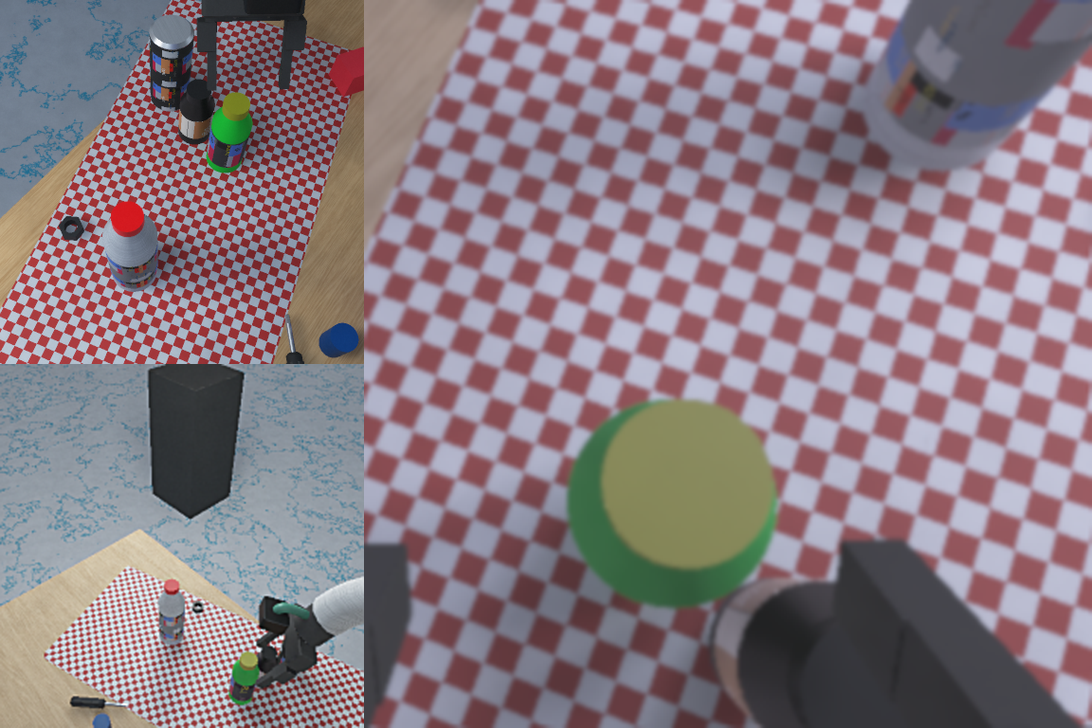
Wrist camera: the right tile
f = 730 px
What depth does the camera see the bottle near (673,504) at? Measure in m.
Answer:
Approximately 0.127 meters.
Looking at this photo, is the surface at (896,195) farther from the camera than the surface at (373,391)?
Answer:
yes
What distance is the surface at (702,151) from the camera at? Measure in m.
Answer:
Close to 0.286 meters.
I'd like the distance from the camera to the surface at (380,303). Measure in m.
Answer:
Its depth is about 0.250 meters.
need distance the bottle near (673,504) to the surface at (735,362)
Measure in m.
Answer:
Approximately 0.141 meters.
